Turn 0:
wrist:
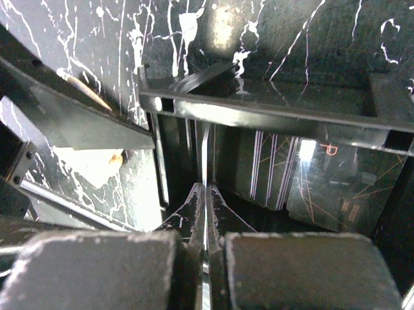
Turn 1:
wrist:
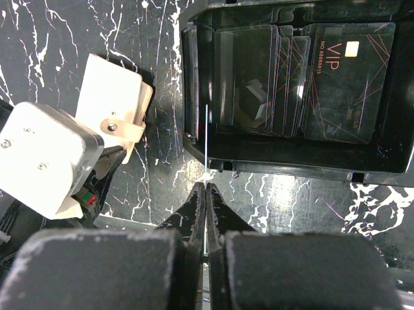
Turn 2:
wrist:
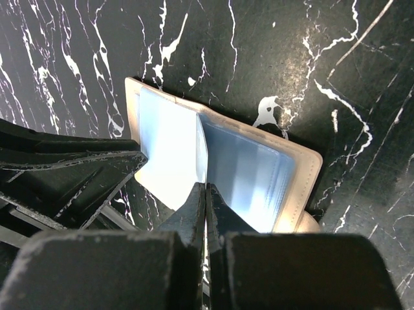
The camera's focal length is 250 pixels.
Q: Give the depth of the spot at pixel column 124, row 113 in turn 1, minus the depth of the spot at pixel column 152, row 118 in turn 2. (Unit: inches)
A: 3.0
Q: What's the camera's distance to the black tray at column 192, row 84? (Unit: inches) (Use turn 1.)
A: 8.8
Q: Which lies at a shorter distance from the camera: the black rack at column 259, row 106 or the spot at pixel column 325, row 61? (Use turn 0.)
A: black rack at column 259, row 106
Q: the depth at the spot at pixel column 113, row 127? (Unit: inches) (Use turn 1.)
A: 10.3
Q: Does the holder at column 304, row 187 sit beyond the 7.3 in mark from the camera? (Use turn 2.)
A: no
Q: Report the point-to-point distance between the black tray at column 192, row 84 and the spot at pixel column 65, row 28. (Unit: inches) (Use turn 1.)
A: 7.0
